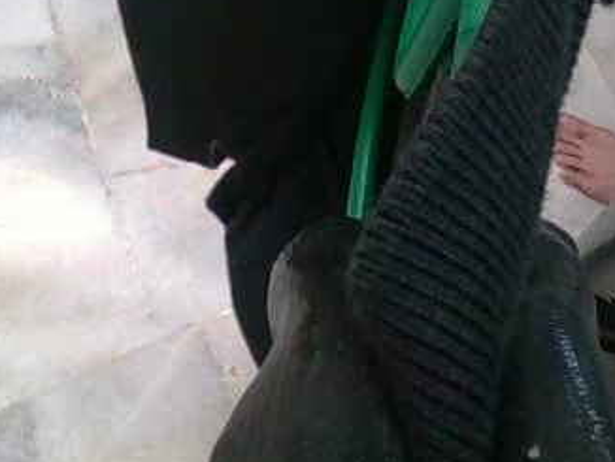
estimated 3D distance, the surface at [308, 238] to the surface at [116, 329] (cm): 74.0
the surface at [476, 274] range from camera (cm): 5.9
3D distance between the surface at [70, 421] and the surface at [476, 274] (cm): 74.4
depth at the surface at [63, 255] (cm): 80.5
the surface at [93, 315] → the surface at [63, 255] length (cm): 7.4
